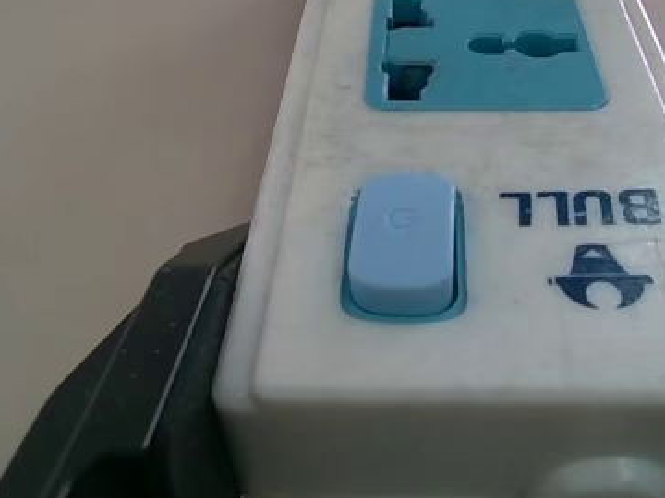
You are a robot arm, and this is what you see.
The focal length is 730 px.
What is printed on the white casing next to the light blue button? The word BULL and a dark blue logo are printed next to the button.
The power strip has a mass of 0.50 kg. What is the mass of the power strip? The power strip has a mass of 0.50 kg.
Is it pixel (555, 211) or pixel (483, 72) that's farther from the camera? pixel (483, 72)
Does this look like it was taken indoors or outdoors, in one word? Indoors
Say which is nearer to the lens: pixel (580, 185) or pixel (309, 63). pixel (580, 185)
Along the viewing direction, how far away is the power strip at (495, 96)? 3.9 in
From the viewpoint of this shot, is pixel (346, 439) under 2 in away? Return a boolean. false
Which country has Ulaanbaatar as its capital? Ulaanbaatar is the capital of Mongolia.
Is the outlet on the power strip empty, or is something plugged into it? The outlet that can be seen is empty.
